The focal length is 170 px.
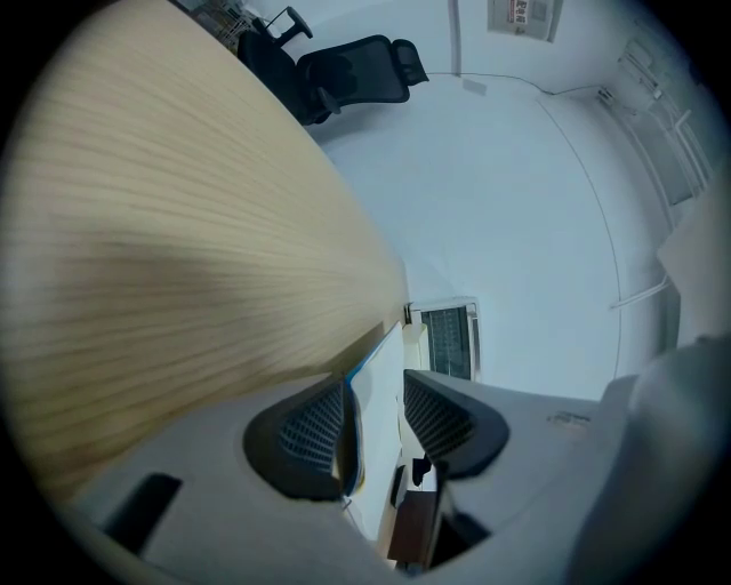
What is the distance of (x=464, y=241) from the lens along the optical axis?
2.580 feet

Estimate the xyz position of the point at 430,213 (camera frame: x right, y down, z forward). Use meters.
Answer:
(0.320, -0.406, 0.842)

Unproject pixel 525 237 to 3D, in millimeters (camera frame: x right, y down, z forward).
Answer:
(799, -269, 681)

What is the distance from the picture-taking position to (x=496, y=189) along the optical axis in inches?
28.62

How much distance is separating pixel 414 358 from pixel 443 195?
0.865 m

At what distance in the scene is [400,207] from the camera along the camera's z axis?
35.18 inches

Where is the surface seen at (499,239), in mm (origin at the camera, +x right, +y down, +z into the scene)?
(654, -253, 729)

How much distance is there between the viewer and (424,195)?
85.2 cm

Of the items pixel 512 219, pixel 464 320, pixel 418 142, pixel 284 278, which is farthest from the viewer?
pixel 418 142

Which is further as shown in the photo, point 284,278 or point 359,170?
point 359,170

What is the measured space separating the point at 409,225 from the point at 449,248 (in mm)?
241

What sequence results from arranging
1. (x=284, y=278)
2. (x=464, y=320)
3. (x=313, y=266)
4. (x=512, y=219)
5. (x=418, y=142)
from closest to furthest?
1. (x=284, y=278)
2. (x=313, y=266)
3. (x=464, y=320)
4. (x=512, y=219)
5. (x=418, y=142)

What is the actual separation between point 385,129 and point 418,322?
4.165ft

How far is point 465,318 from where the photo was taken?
0.542 m

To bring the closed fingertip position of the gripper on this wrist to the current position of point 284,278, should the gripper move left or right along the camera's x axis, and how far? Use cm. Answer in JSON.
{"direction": "left", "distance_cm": 6.3}

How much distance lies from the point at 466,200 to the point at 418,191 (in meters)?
0.264

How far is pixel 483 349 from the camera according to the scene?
2.439 ft

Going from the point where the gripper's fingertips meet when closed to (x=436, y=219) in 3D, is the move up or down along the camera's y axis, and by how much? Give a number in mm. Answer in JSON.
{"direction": "up", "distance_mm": 418}

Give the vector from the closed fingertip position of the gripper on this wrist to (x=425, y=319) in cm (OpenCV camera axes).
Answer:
(19.2, 5.3, 48.5)

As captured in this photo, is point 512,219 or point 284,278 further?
point 512,219

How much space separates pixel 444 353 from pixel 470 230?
24.33 inches

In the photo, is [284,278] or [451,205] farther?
[451,205]

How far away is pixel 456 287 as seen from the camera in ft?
2.613

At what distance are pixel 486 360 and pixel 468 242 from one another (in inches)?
23.63

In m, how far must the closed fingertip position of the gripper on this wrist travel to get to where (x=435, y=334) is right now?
0.540

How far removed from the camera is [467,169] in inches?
30.50

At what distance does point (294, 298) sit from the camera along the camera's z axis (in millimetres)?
112
